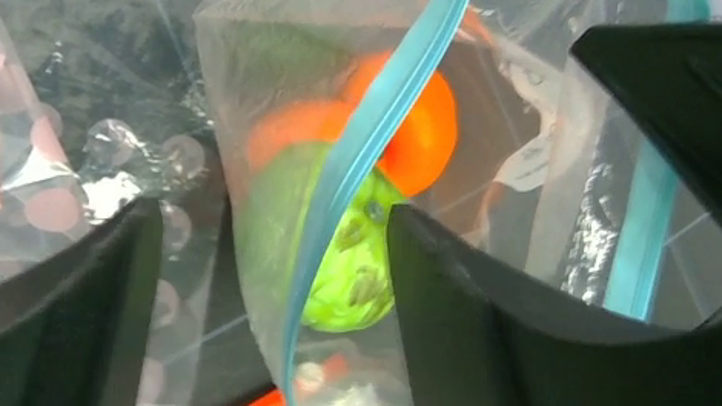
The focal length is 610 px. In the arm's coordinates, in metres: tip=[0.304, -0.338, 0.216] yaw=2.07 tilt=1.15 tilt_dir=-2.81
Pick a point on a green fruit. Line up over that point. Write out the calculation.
Green fruit: at (352, 299)
Where the gripper would land: (152, 258)
Gap right in the image ≈ 0.054 m
Gap up in the image ≈ -0.020 m
Image right, in the arm's axes = (cos(yaw), sin(yaw)) = (cos(2.07), sin(2.07)) = (-0.479, 0.878)
Image up, in the arm's axes = (-sin(yaw), cos(yaw)) = (-0.878, -0.479)
Move = gap right · image right + gap up · image up = 0.054 · (-0.479, 0.878) + (-0.020) · (-0.878, -0.479) = (-0.008, 0.057) m
Target = tip + move = (0.304, -0.338) + (-0.008, 0.057) = (0.296, -0.281) m
Length of the move = √((-0.008)² + 0.057²) = 0.058 m
Lined up before the move (within 0.02 m)? 0.058 ≥ 0.02, so no
